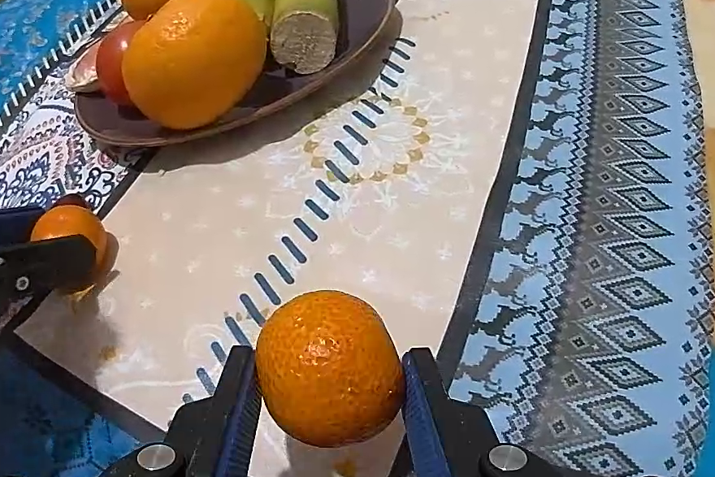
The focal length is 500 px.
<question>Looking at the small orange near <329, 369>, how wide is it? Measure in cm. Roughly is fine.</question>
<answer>Approximately 3 centimetres.</answer>
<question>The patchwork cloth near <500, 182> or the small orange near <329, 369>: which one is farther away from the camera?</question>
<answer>the patchwork cloth</answer>
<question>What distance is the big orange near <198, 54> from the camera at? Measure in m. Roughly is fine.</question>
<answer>The big orange near <198, 54> sits about 0.18 metres away.</answer>
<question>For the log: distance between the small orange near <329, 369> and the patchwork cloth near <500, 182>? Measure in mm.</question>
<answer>About 113 millimetres, straight-line.</answer>
